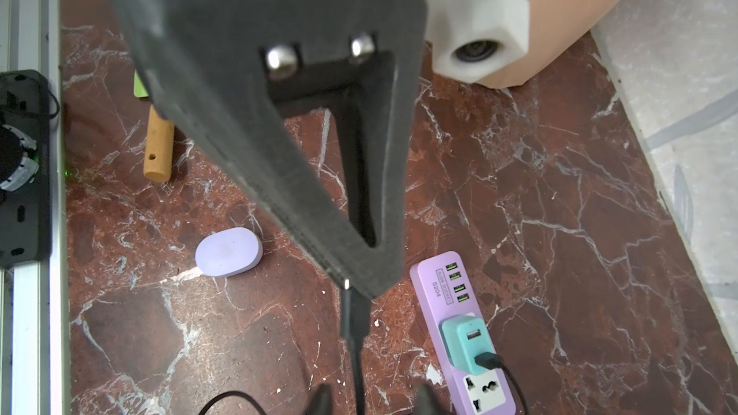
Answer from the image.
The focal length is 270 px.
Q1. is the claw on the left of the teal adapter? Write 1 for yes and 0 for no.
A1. 1

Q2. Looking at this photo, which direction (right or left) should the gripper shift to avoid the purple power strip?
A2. Left.

